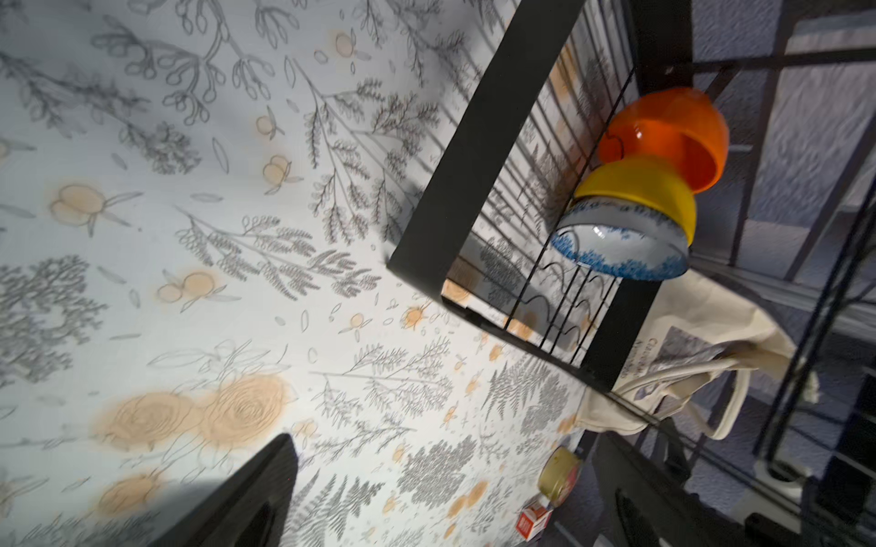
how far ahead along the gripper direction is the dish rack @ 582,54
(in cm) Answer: 26.6
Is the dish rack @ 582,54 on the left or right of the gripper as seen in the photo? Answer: right
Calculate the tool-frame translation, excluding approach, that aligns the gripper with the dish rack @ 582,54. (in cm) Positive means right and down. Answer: [12.5, -12.7]
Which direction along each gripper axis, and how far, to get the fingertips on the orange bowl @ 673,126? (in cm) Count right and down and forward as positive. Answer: [19.0, -7.4, 21.4]
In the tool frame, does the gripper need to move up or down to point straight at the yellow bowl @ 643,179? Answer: up
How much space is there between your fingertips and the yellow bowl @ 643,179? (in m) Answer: 0.260
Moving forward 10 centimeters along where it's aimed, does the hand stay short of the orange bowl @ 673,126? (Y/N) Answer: Y
